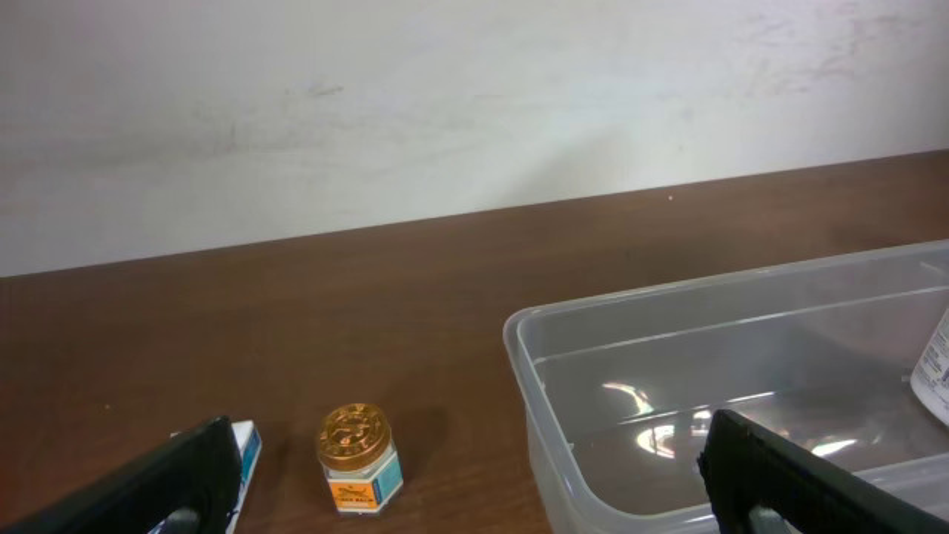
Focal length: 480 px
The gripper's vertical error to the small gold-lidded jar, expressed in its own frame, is one hundred twenty-five millimetres down.
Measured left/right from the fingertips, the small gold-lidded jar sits sixty-one millimetres left.
